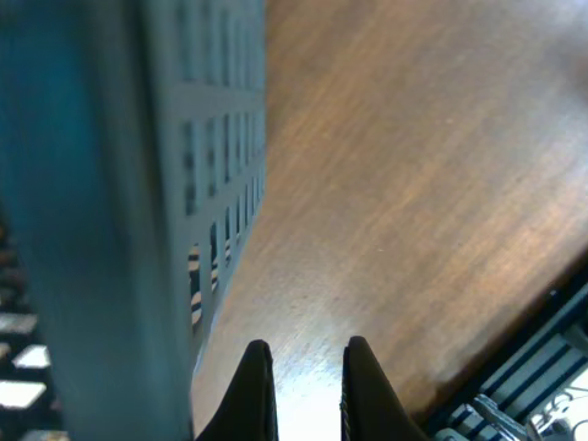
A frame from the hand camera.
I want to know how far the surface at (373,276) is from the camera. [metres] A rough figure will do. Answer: 0.34
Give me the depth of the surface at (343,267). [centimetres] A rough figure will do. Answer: 34
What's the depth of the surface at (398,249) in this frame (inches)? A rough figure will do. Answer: 13
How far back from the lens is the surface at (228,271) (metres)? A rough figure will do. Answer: 0.35
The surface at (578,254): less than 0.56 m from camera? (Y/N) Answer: Y
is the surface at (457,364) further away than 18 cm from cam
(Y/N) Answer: Y
